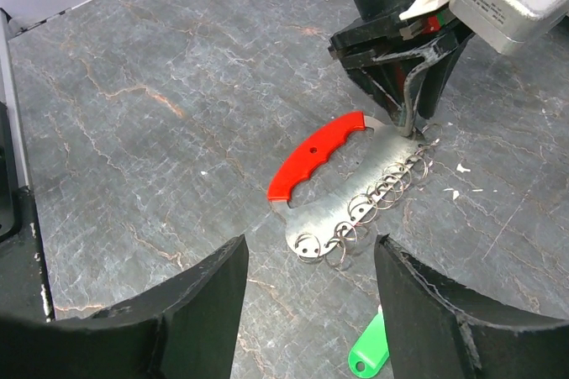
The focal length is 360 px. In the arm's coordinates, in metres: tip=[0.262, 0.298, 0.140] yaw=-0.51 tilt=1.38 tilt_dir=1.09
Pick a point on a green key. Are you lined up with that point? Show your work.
Green key: pixel (369, 355)
Going straight down, the gripper lands at: (336, 310)
Gap right in the picture ≈ 0.022 m
Gap up in the picture ≈ -0.030 m
Picture right, in the arm's axes = (cos(yaw), sin(yaw)) = (cos(-0.51), sin(-0.51)) = (0.873, -0.488)
Picture up, in the arm's axes = (-sin(yaw), cos(yaw)) = (0.488, 0.873)
Move = gap right × picture right + gap up × picture up = 0.022 × (0.873, -0.488) + (-0.030) × (0.488, 0.873) = (0.005, -0.037) m
Goal = tip + move = (0.262, 0.298) + (0.005, -0.037) = (0.267, 0.261) m
Length of the move = √(0.005² + (-0.037)²) = 0.037 m
Lined up (within 0.02 m)? 0.037 ≥ 0.02, so no
